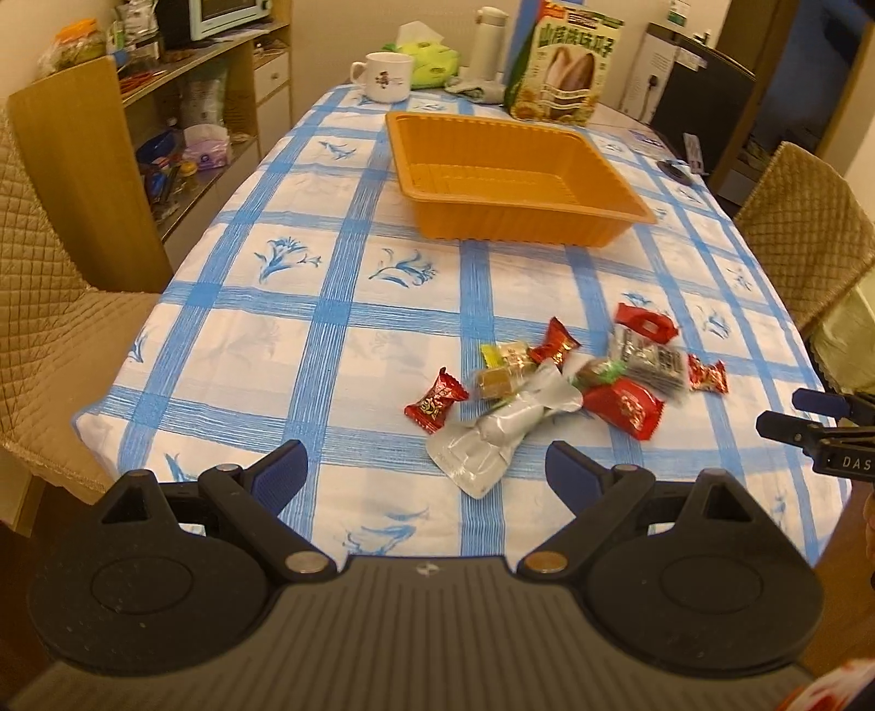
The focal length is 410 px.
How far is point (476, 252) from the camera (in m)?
0.392
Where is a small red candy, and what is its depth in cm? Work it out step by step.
Location: (430, 413)
Endpoints: (417, 424), (457, 380)
Size in the image = sqrt((457 - 417)^2 + (424 - 380)^2) = 59 px
Physical size ≈ 4.0 cm
Depth = focal length * physical size / size in the image = 410 * 4.0 / 59 = 27.8 cm
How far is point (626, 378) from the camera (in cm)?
31.2
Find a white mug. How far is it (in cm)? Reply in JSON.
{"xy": [384, 77], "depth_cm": 57.9}
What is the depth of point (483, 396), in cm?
28.5
